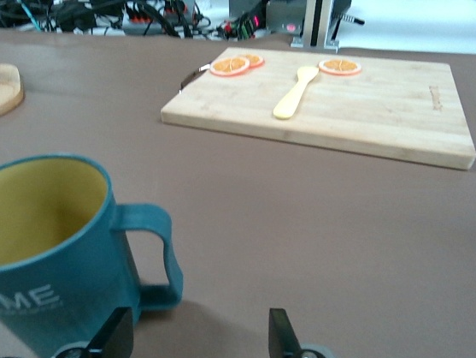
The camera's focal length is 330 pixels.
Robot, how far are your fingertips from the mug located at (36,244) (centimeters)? 12.1 centimetres
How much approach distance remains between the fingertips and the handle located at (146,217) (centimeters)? 0.5 centimetres
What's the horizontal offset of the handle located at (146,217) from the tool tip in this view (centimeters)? left 2.6 centimetres
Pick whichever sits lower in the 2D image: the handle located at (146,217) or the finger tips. the finger tips
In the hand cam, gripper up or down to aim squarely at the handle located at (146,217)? up
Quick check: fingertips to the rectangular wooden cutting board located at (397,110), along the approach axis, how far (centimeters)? 21.9 centimetres
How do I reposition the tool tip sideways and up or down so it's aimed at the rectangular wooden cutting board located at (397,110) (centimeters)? right 20.8 centimetres, then up 15.4 centimetres
